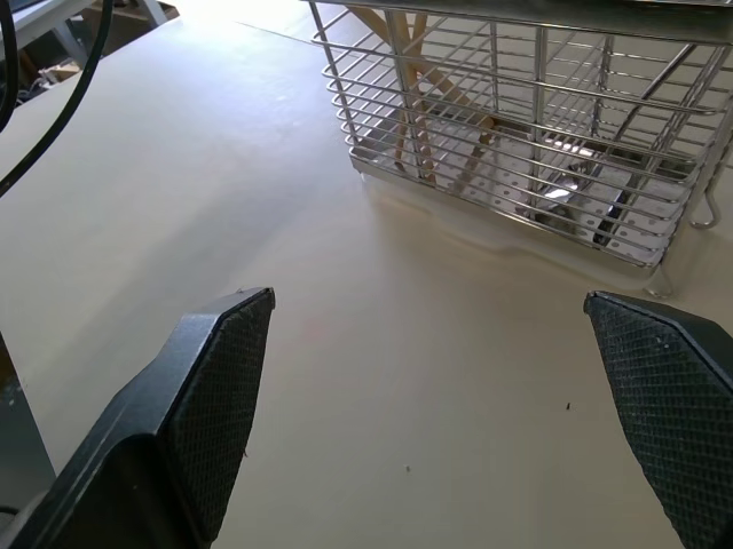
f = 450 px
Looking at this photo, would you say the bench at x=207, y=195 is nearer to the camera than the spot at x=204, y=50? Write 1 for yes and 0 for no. 1
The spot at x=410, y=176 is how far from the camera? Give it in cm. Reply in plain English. The spot at x=410, y=176 lies at roughly 31.3 centimetres from the camera.
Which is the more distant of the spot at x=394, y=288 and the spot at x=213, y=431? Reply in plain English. Comparing the spot at x=213, y=431 and the spot at x=394, y=288, the more distant object is the spot at x=394, y=288.
